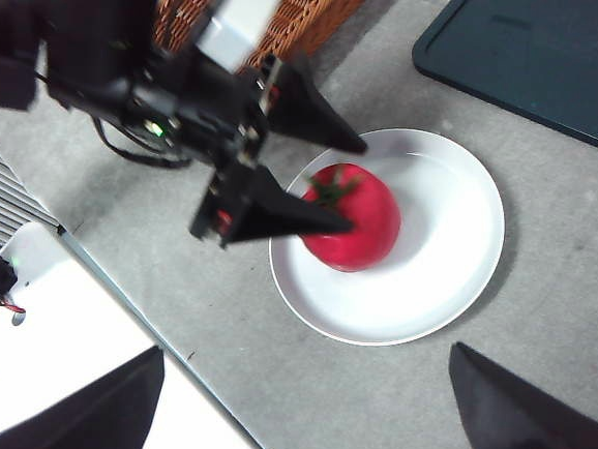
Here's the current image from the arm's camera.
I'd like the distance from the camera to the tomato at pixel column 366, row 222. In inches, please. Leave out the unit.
12.8

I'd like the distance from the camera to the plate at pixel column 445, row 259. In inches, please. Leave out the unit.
13.9

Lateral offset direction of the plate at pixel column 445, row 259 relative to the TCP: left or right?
right

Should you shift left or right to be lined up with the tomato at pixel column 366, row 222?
right

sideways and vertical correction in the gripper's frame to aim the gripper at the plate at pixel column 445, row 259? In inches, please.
4.1 to the right; 2.5 down

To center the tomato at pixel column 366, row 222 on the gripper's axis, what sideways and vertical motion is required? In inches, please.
1.6 to the right; 1.2 down

